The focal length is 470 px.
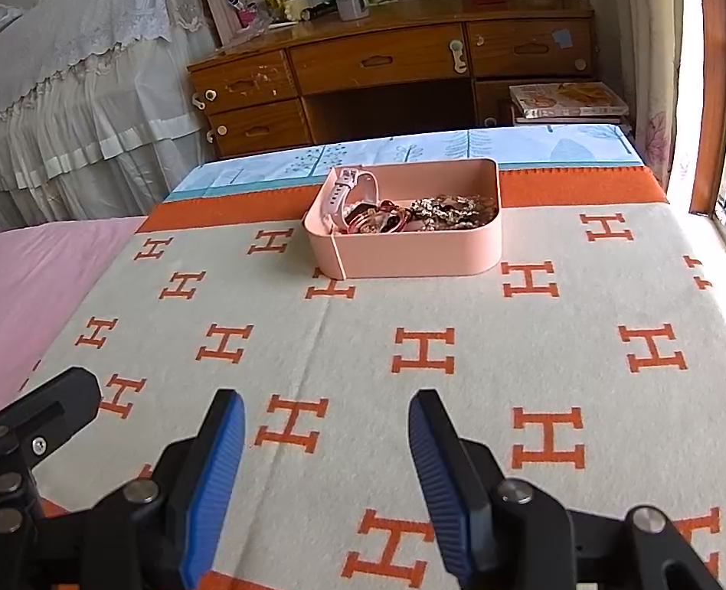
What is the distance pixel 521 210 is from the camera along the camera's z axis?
447 mm

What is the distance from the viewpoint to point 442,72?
1123mm

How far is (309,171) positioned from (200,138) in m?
1.057

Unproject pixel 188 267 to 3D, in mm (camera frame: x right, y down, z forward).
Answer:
(-196, -30, 501)

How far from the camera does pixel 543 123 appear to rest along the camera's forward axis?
0.891 metres

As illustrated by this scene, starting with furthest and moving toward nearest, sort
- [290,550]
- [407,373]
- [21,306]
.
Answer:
1. [21,306]
2. [407,373]
3. [290,550]

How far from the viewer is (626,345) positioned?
0.301m

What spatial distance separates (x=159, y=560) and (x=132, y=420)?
0.334 meters

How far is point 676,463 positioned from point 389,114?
1.485 metres

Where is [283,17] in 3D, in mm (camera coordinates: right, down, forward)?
(-267, -986, 1440)

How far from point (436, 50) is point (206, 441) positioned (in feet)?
3.997

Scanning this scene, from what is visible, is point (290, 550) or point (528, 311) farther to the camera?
point (528, 311)

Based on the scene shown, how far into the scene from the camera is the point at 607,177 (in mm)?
458

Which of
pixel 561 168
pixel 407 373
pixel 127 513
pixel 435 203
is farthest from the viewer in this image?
pixel 561 168

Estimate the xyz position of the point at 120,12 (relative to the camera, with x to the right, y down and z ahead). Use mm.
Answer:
(-795, -948, 1203)

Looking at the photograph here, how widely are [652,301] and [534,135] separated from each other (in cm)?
32.7

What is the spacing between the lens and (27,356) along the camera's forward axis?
2.131 feet

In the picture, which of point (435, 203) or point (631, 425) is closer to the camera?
point (631, 425)

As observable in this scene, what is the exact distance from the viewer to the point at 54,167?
143.2 centimetres

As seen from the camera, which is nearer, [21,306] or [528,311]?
[528,311]

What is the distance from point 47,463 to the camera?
0.320 metres

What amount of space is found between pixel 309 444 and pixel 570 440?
17.1 centimetres

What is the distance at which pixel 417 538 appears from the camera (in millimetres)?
240
